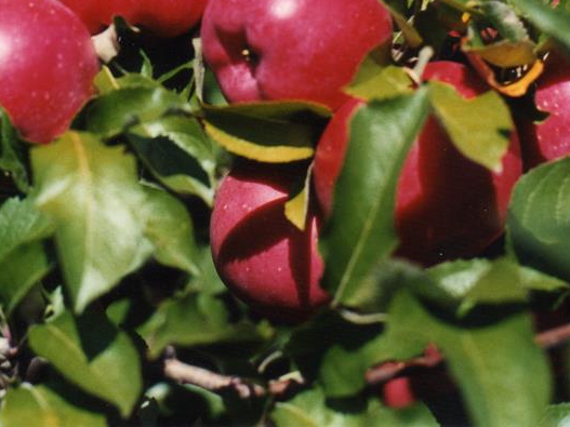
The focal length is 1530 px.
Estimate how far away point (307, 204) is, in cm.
57.1
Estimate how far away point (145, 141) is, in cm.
55.2
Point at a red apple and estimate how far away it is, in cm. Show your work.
Location: (433, 182)
Edges: (329, 121), (504, 223)
Size in the image = sqrt((504 - 329)^2 + (223 - 121)^2) = 203 px
True size: about 7.4 cm
Depth = focal length * true size / size in the image = 1530 * 7.4 / 203 = 55.8 cm
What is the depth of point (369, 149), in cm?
51.6
